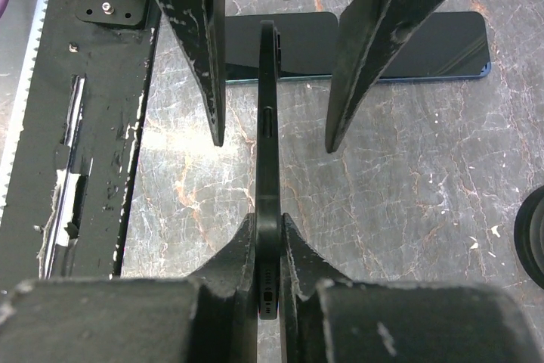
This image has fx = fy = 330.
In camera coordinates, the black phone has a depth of 33 centimetres.
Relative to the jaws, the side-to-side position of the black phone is 18 centimetres right.
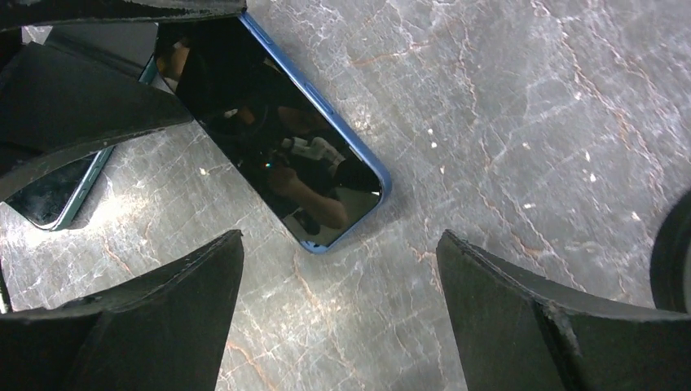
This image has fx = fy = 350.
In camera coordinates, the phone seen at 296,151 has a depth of 16 centimetres.
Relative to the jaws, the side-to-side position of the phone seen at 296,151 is 2 centimetres left.
